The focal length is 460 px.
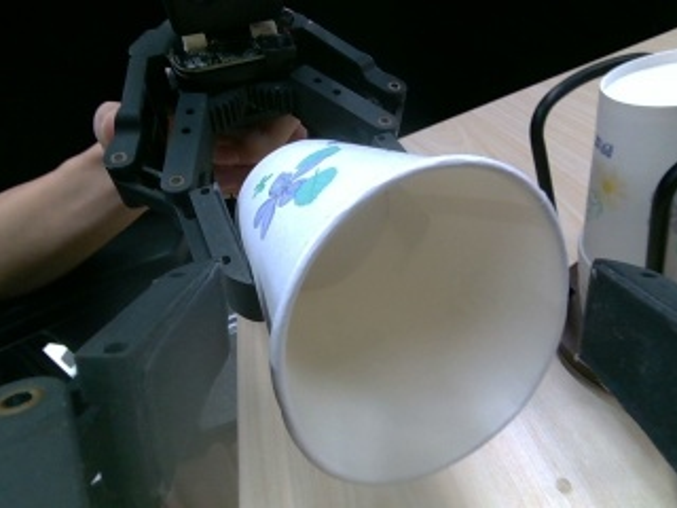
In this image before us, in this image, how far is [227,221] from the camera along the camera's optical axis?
5.27 inches

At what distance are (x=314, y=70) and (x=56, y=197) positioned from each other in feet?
0.806

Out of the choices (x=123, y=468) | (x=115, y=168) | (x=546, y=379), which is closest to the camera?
(x=123, y=468)

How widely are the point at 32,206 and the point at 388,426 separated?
337 millimetres

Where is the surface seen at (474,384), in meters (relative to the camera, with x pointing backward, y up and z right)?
(-0.109, -0.031, 0.033)

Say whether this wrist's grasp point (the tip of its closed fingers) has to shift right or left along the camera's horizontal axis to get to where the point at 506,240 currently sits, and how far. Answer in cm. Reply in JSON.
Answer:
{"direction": "right", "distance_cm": 2.2}

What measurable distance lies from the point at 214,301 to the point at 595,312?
72mm

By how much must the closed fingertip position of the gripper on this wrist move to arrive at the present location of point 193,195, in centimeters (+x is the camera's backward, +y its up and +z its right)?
(-2.8, 2.4, -5.8)

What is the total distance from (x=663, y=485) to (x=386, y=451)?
154 mm

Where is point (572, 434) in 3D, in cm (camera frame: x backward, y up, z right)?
(-20.7, -8.4, 10.9)

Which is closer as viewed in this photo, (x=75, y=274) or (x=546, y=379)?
(x=546, y=379)

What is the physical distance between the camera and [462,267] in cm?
11.4

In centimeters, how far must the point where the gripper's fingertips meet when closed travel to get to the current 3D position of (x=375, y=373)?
2.6

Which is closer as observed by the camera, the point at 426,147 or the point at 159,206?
the point at 159,206

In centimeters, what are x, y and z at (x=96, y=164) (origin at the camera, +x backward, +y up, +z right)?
(-31.9, 6.1, -16.3)

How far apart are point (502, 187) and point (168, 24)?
6.55 inches

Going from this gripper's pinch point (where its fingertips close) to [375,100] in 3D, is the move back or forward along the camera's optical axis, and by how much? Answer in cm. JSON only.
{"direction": "forward", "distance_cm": 7.0}

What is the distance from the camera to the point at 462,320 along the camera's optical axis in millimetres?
115

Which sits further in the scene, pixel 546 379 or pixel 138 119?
pixel 546 379

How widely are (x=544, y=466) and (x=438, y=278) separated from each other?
13.6cm

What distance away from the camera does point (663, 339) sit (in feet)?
0.221

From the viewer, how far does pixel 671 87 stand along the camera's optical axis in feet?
0.521

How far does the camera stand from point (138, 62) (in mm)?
177

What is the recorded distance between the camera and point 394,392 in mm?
113

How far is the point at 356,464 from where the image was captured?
9.3 centimetres

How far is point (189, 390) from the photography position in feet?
0.236

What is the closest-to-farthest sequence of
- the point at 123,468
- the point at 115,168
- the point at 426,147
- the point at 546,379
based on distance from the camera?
1. the point at 123,468
2. the point at 115,168
3. the point at 546,379
4. the point at 426,147
